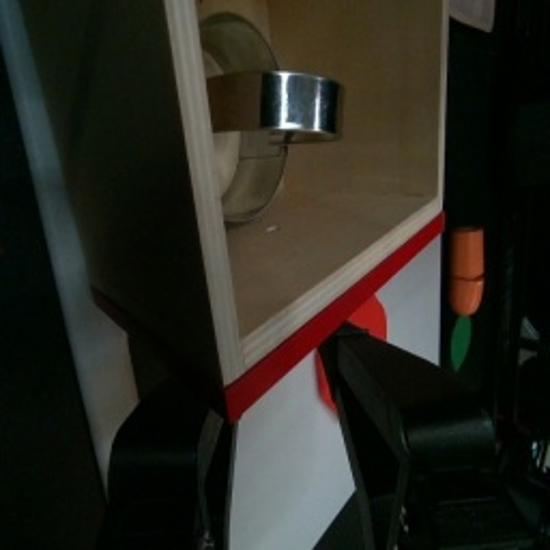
Give me the depth of the surface at column 203, row 368.
a. 81 mm b. 153 mm
a
Give me the depth of the surface at column 200, row 523.
a. 181 mm b. 113 mm c. 291 mm d. 70 mm
d
Give me the depth of the surface at column 91, row 349.
a. 143 mm b. 53 mm c. 87 mm d. 32 mm
a
Give me the depth of the surface at column 411, row 484.
a. 71 mm b. 45 mm
a
Give me the depth of the surface at column 271, row 95.
a. 111 mm b. 53 mm
a
Give me the depth of the surface at column 420, row 454.
a. 43 mm b. 118 mm c. 26 mm d. 71 mm
d
Estimate, in the real 3D scene, the distance from the surface at column 203, row 368 to the surface at column 420, row 454.
a. 208 mm b. 51 mm c. 103 mm
b
Measure the surface at column 411, row 484 to the surface at column 91, row 349, straight line.
a. 131 mm b. 62 mm
a
